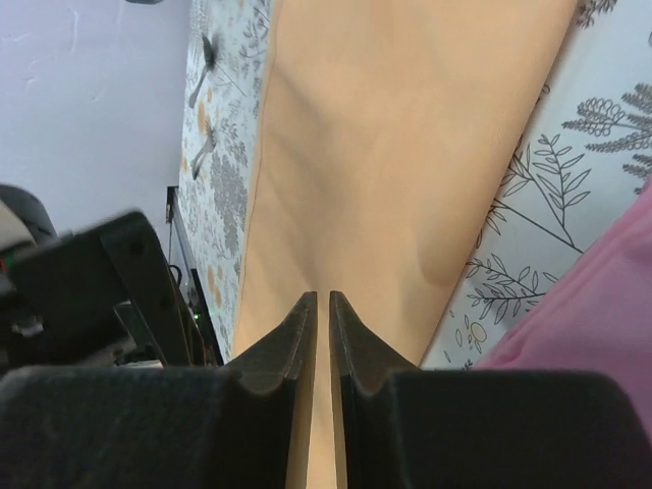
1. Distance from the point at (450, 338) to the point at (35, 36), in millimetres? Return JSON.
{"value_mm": 662}
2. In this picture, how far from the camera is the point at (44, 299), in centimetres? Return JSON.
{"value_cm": 17.9}
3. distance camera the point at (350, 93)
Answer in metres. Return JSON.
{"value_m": 0.224}
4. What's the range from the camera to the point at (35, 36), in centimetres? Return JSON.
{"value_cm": 53.5}
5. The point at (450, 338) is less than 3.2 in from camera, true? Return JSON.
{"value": false}
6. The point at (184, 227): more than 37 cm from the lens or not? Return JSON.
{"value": true}
